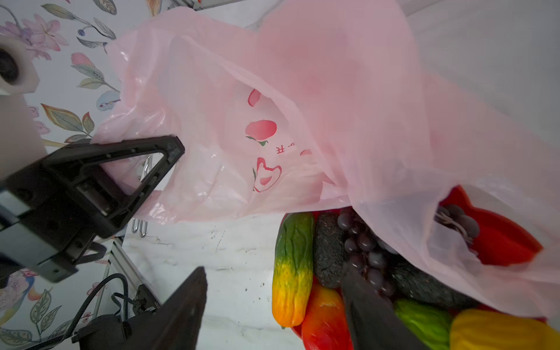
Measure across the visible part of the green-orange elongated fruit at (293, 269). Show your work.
True size ≈ 4.6 cm
Opposite edges: (274, 268), (312, 271)
Apparent size = √((312 - 274)² + (271 - 268)²) = 38 px
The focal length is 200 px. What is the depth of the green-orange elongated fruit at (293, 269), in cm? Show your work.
Depth = focal length × true size / apparent size = 200 × 4.6 / 38 = 24.2 cm
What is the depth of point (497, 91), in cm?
21.6
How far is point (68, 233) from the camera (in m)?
0.131
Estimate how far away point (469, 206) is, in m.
0.182
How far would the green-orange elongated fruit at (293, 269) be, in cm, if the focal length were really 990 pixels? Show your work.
Depth = focal length × true size / apparent size = 990 × 4.6 / 38 = 119.8 cm
